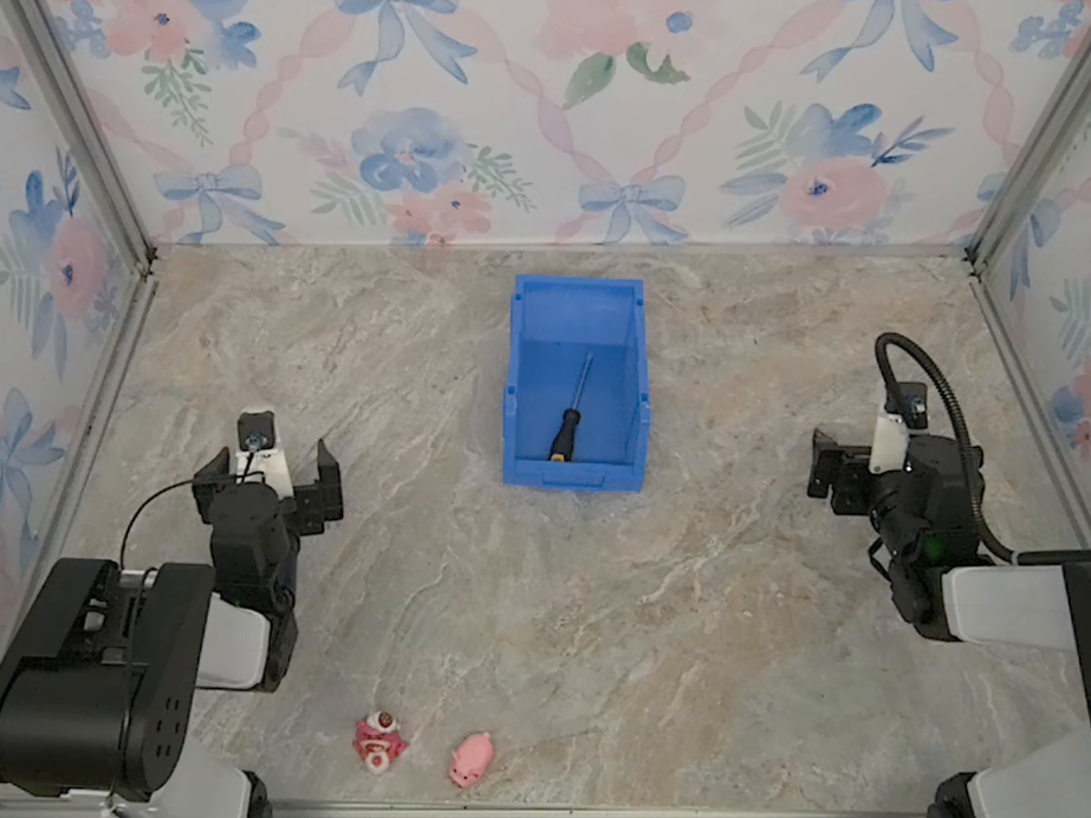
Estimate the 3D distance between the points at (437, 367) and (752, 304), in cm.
42.4
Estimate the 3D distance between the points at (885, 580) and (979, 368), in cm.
33.8
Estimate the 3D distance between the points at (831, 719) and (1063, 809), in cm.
29.3
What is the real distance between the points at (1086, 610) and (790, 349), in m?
0.638
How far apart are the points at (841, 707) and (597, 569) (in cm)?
26.7
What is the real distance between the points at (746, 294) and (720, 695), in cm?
53.1
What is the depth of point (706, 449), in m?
1.031
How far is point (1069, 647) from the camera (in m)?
0.554
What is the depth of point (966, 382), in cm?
108.9
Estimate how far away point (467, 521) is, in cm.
97.3
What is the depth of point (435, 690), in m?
0.860
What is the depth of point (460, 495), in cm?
98.9
